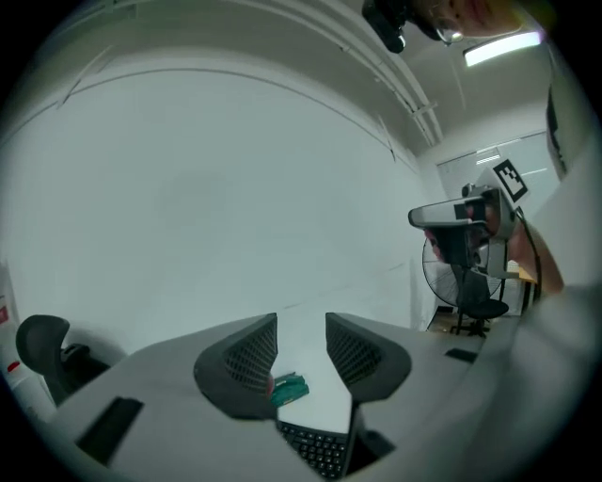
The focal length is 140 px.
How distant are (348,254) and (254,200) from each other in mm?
447

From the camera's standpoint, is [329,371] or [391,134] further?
[391,134]

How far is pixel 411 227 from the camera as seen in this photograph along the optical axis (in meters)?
1.089

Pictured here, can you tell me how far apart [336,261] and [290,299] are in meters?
0.245

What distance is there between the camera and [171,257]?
0.941 feet

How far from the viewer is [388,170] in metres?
0.981

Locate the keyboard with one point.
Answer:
(315, 450)

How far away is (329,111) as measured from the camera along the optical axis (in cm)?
70.8

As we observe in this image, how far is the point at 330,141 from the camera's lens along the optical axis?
2.157 feet

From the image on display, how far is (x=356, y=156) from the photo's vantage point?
0.758m

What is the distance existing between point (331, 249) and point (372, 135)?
1.109 metres

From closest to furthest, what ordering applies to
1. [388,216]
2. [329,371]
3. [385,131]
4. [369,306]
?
[329,371]
[369,306]
[388,216]
[385,131]

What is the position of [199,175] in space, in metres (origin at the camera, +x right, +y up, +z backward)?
(-0.293, 0.191, -0.339)

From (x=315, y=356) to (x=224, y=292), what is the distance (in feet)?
1.381

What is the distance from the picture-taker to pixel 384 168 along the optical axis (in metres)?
0.949

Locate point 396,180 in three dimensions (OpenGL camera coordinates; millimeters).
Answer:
(831, 532, -1046)

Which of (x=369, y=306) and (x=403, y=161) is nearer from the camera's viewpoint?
(x=369, y=306)

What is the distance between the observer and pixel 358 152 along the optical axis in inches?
30.87
